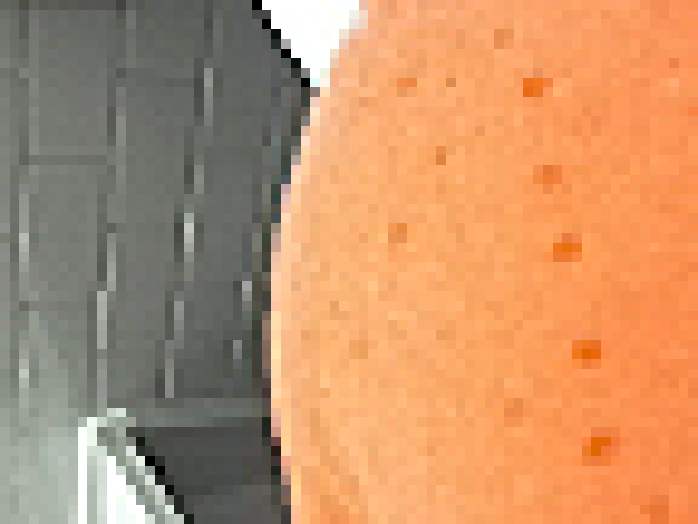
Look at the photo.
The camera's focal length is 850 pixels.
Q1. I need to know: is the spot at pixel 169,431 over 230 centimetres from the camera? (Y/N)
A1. N

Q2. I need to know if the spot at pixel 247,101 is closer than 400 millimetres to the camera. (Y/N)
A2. N

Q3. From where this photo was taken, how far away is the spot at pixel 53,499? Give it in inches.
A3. The camera is 41.0 inches from the spot at pixel 53,499.

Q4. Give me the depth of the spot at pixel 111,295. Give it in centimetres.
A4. 94.2 centimetres, roughly.

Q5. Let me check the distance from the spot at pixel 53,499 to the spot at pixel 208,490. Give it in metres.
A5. I get 0.180 metres.

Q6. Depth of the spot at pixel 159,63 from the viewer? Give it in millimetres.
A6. It's roughly 842 millimetres from the lens.

